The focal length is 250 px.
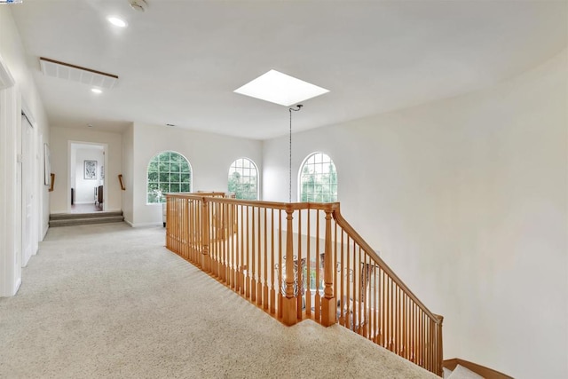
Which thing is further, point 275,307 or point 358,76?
point 358,76

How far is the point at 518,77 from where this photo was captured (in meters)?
3.28

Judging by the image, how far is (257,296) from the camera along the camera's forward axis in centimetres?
222

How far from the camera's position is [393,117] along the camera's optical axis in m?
4.87

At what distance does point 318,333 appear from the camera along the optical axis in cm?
181

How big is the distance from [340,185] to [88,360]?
5220 mm

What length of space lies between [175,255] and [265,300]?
2.17 meters

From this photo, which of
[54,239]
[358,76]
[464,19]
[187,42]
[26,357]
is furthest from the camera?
[54,239]

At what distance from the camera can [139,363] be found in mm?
1470

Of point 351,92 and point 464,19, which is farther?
point 351,92

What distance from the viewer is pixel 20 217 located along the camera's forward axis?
2.59 m

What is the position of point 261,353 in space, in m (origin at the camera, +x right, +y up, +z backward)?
(-0.14, -1.05, -1.57)

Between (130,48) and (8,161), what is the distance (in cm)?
157

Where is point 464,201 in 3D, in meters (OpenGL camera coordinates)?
(2.84, -0.20, -3.89)

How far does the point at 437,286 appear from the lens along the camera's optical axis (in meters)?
4.16

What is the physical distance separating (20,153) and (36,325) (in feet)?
5.98

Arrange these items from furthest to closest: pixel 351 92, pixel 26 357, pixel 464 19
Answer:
pixel 351 92 > pixel 464 19 > pixel 26 357

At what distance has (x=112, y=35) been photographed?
2422 millimetres

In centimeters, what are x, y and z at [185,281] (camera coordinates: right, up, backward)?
(-108, -101, -270)

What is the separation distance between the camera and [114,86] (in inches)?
145

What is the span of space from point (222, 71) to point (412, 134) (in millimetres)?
3512

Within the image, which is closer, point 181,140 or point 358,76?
point 358,76

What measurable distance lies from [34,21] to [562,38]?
509 cm
